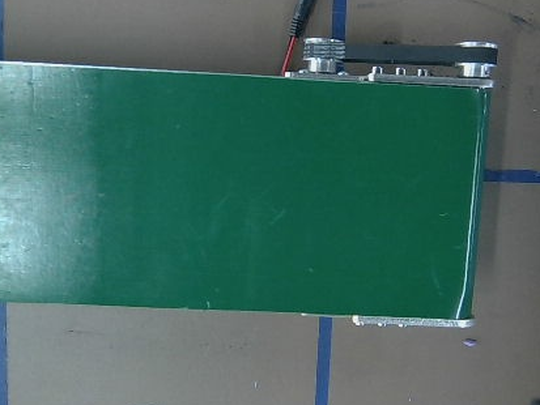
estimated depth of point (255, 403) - 47.4 centimeters
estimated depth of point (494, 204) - 45.2 centimeters
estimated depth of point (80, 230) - 38.4 centimeters
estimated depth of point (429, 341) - 46.7 centimeters
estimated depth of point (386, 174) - 38.0 centimeters
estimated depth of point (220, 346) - 46.7 centimeters
